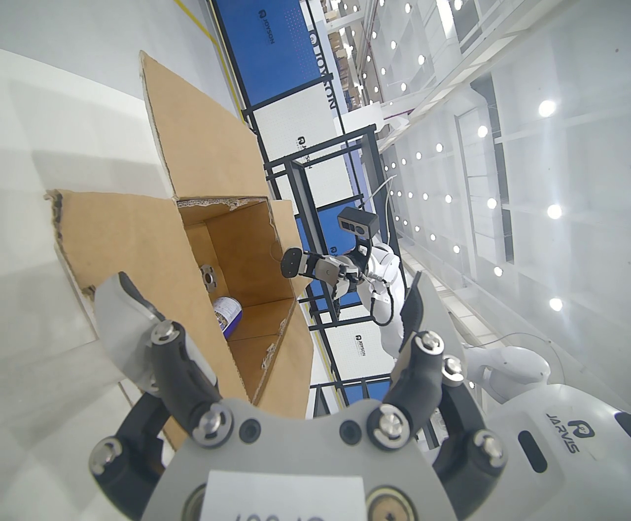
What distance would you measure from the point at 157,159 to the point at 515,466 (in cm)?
79.3

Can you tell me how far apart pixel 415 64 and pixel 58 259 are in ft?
21.016

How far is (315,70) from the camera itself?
8.757 feet

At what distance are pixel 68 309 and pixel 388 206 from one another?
976 millimetres

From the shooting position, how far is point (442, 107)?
189.43 inches

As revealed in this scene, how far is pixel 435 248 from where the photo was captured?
21.658 ft

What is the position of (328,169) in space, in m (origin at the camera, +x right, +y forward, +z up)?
(0.344, 3.050, 1.239)

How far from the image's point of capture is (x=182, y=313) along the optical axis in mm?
191

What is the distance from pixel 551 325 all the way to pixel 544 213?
7.142 ft

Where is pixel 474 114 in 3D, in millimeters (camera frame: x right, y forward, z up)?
(3273, 4221, 2844)

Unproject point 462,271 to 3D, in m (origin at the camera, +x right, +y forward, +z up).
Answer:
(4.177, 6.002, -0.156)

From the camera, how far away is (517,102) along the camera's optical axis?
339.2 cm

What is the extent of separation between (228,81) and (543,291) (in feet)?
20.093

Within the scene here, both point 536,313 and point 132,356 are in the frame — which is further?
point 536,313

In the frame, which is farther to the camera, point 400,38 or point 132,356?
point 400,38

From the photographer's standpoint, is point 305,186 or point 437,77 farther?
point 437,77

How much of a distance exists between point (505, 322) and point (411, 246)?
305.8cm

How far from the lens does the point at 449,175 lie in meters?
5.334

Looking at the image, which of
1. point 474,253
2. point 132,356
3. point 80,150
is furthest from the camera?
point 474,253

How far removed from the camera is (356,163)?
2977 millimetres

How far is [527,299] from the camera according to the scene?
4494 millimetres

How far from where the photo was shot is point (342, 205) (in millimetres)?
3117

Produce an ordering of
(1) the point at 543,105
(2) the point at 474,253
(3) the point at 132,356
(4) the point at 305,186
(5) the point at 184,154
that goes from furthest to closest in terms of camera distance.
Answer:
(2) the point at 474,253 → (1) the point at 543,105 → (4) the point at 305,186 → (5) the point at 184,154 → (3) the point at 132,356
